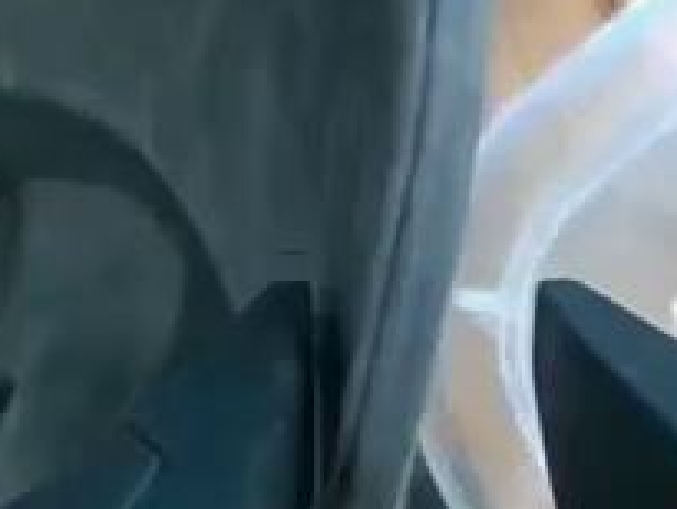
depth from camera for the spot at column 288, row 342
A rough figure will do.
9 centimetres
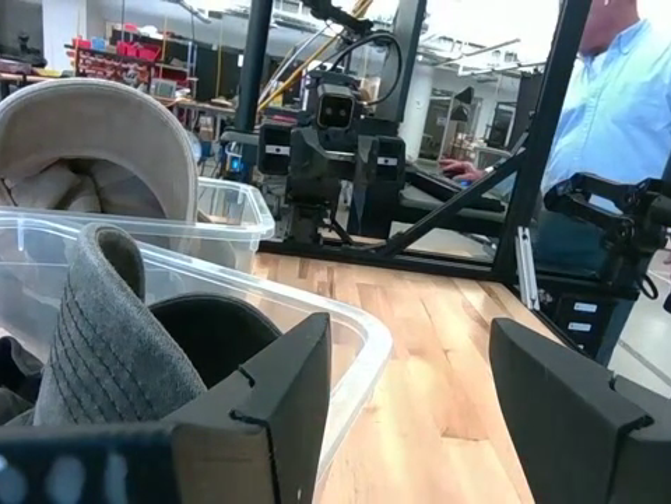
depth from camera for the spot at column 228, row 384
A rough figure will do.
7 centimetres
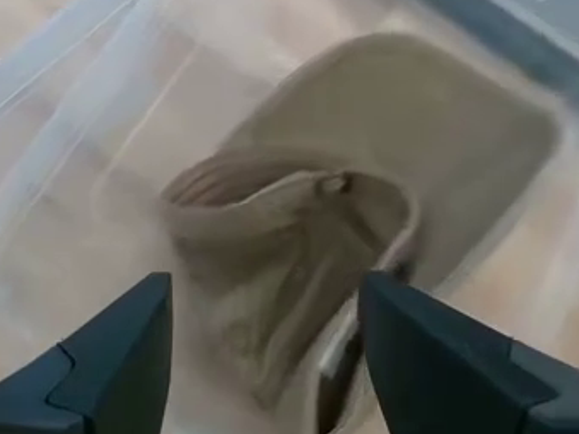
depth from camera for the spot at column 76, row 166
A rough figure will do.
34 centimetres
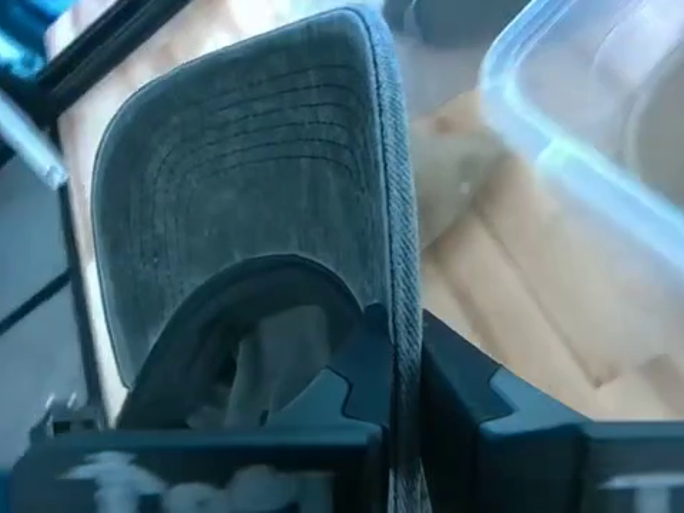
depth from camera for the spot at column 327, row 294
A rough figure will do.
18 centimetres
